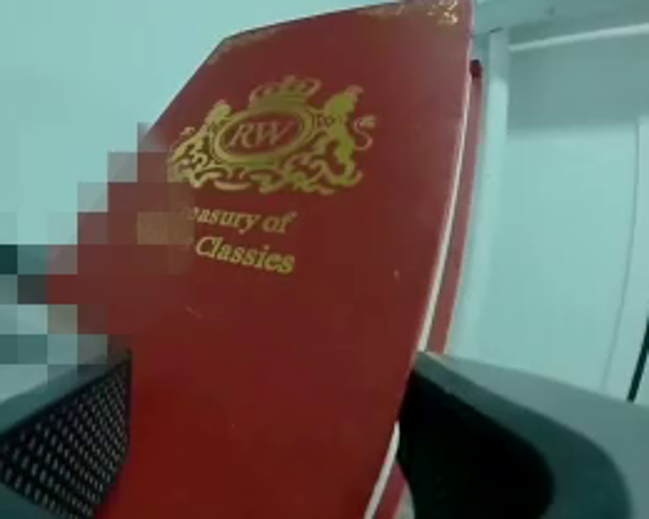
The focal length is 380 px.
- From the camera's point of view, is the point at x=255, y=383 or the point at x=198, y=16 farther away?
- the point at x=198, y=16
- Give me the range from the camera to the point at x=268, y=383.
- 3.8 in
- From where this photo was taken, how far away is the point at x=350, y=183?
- 4.4 in
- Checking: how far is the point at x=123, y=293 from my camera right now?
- 4.7 in
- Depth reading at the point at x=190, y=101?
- 5.9 in
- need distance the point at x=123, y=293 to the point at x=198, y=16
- 54.5 in
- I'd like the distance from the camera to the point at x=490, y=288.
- 73.7 in
